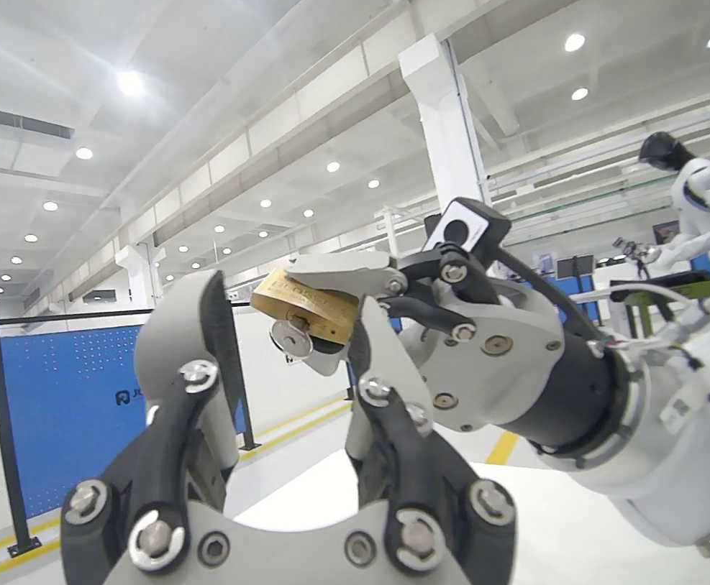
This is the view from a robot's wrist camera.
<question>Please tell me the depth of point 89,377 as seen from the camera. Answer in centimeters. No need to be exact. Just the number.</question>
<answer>168</answer>
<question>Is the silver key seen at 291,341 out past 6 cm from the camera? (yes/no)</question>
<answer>yes</answer>
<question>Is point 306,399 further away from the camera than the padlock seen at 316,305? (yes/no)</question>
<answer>yes</answer>
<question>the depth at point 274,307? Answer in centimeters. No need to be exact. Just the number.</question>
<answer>15</answer>
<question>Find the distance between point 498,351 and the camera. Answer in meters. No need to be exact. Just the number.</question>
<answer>0.16</answer>
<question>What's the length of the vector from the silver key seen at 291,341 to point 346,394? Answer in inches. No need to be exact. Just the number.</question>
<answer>147</answer>
